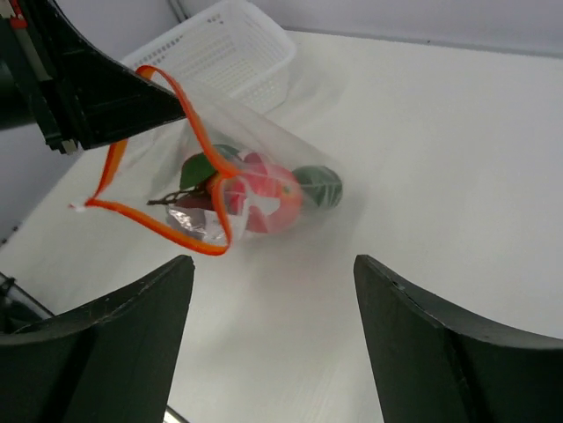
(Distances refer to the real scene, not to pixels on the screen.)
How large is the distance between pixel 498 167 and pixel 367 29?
38.6 cm

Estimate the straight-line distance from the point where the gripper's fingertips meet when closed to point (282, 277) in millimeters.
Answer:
330

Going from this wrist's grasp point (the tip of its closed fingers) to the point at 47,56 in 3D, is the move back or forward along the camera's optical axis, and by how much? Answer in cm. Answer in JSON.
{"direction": "forward", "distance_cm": 5.6}

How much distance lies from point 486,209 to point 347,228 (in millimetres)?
181

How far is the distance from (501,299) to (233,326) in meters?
0.33

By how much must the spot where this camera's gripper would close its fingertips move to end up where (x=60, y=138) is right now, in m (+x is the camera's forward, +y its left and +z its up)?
(0.072, 0.140, 0.069)

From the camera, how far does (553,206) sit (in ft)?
1.39

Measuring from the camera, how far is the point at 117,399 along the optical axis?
0.08 meters

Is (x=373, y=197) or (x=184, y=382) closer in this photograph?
(x=184, y=382)

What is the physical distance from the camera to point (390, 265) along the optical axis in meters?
0.44

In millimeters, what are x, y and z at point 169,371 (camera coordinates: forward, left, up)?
(119, 39, -55)

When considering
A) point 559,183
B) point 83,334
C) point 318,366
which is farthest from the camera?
point 559,183

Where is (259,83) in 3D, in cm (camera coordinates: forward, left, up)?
(53.5, 3.3, 20.4)

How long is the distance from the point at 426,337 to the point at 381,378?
43 mm

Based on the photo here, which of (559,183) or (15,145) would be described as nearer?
(559,183)

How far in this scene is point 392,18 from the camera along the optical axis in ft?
2.07

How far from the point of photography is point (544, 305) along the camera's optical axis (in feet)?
1.24

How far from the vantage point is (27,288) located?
22.84 inches

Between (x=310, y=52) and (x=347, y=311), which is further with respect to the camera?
(x=310, y=52)

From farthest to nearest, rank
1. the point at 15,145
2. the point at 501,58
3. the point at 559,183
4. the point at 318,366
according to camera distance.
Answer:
the point at 15,145 → the point at 501,58 → the point at 559,183 → the point at 318,366

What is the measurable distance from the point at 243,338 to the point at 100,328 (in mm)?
394

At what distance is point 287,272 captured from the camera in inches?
18.64

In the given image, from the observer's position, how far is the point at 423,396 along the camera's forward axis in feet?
0.27

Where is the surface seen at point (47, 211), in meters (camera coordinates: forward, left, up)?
(0.661, 0.453, 0.005)

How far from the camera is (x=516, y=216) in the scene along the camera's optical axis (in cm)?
43.1

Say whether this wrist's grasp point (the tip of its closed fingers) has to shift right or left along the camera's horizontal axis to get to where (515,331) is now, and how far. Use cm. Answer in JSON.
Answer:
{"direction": "right", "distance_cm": 5.7}
